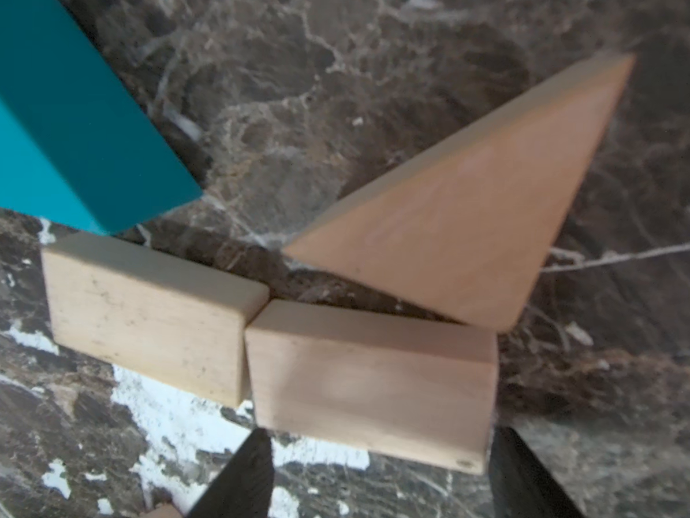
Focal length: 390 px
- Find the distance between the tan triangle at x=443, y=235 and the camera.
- ~6.0 cm
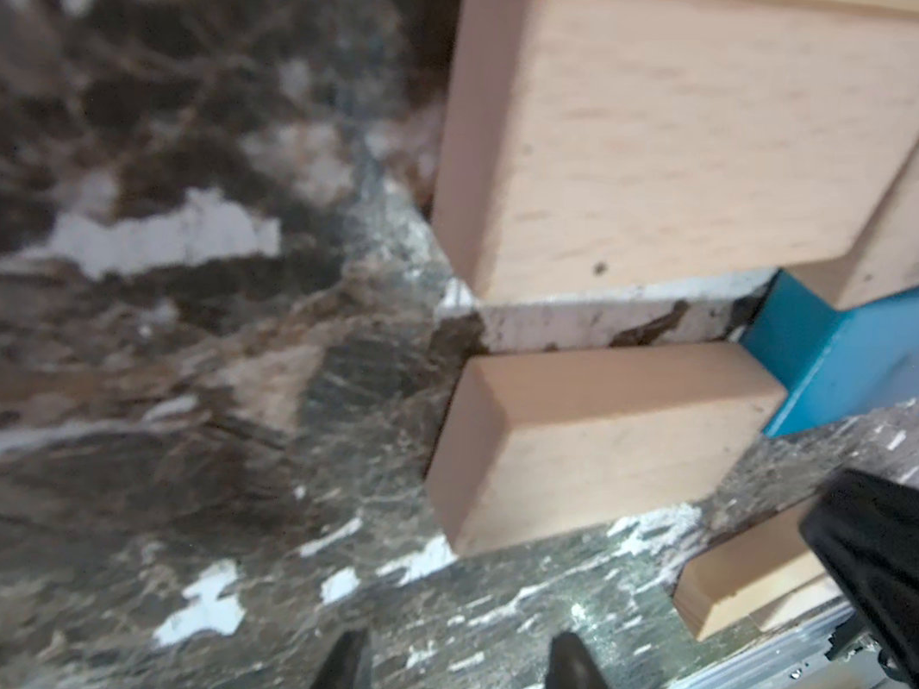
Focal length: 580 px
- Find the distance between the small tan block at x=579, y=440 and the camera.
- ~8.6 cm
